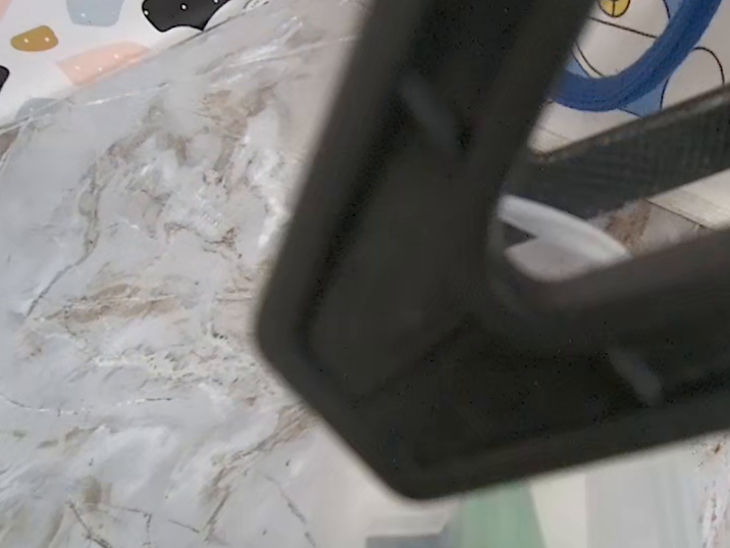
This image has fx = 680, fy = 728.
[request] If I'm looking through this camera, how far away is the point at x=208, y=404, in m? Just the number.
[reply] 0.341
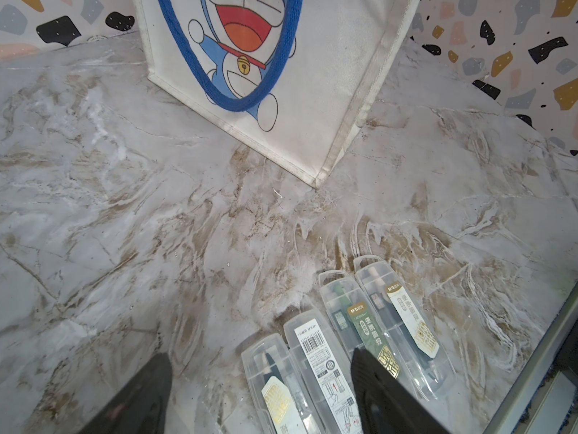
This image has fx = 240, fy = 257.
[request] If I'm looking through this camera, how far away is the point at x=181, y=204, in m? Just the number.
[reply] 0.283
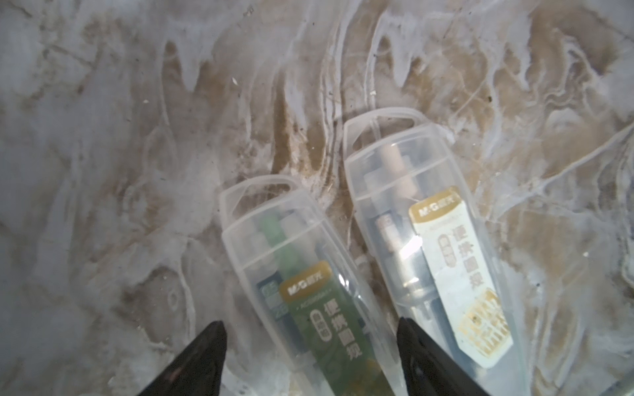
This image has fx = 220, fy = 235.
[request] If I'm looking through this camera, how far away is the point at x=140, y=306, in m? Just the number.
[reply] 0.104
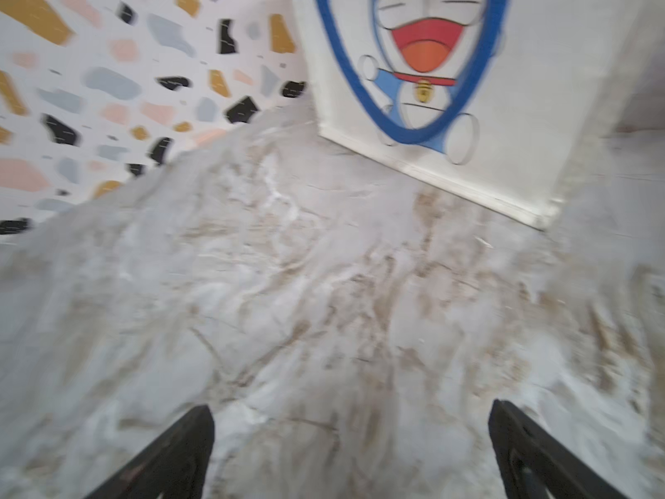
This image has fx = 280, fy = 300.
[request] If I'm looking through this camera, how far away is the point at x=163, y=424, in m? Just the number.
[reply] 0.237
